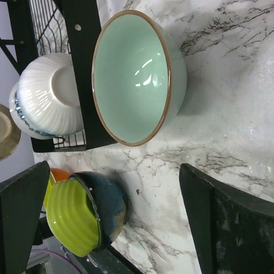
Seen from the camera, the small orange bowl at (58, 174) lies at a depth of 48.8cm.
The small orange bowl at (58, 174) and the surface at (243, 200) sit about 46.1cm from each other.
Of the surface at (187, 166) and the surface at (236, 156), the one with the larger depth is the surface at (236, 156).
